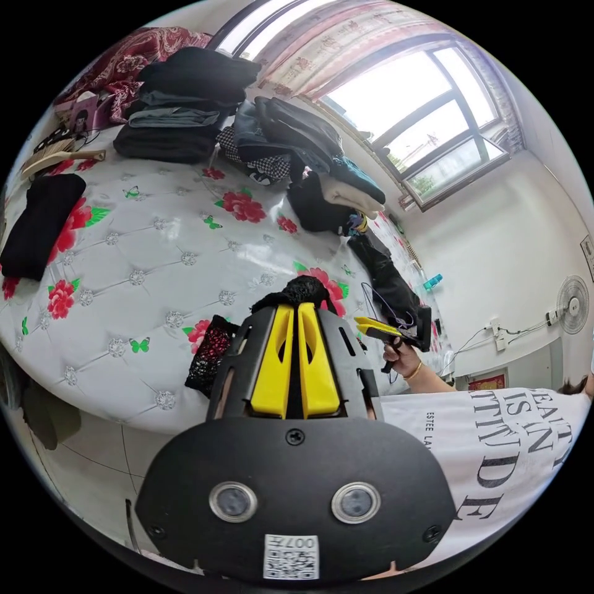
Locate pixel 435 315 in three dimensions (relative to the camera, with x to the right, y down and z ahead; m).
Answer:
(1.521, 0.157, 1.587)

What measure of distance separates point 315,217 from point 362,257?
34.4 cm

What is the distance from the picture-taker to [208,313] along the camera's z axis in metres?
0.337

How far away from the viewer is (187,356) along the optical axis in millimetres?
279

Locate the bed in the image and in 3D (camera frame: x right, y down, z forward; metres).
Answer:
(154, 247), at (-0.327, -0.123, 0.301)

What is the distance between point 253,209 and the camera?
0.538 meters

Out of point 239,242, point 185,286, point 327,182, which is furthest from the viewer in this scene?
point 327,182

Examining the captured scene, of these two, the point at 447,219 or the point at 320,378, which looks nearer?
the point at 320,378

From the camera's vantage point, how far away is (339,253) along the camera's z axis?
0.747 meters

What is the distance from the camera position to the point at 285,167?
52.8cm

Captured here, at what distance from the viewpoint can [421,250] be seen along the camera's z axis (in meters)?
1.946

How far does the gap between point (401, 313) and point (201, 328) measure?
0.831 meters

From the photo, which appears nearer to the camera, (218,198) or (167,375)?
(167,375)

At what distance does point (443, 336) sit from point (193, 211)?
2341mm

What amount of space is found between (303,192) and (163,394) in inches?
32.36

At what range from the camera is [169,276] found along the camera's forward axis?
308 millimetres

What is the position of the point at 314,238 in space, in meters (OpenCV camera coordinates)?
(0.058, -0.256, 0.677)

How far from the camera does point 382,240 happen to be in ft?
4.413
